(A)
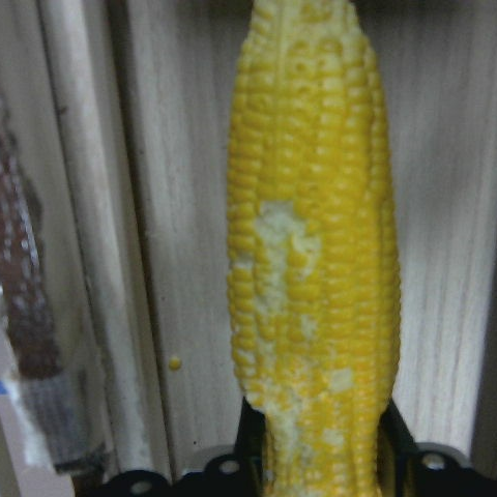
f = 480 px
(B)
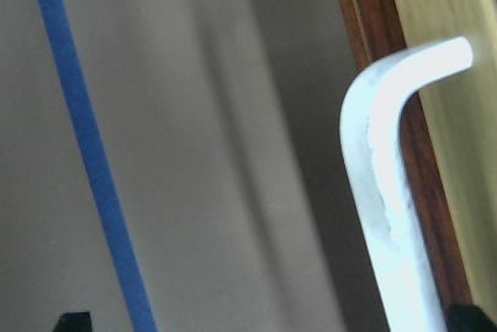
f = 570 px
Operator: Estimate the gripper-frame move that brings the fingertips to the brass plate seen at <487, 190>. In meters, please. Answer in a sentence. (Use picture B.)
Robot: The brass plate seen at <487, 190> is 0.062 m right, 0.037 m up and 0.002 m forward.
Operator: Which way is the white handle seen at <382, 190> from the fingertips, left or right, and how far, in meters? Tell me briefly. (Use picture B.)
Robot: Roughly 0.026 m right.
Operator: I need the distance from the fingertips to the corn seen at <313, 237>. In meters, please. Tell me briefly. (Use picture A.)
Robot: approx 0.079 m
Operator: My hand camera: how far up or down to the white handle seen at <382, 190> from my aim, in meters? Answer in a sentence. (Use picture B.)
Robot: Move 0.043 m up.
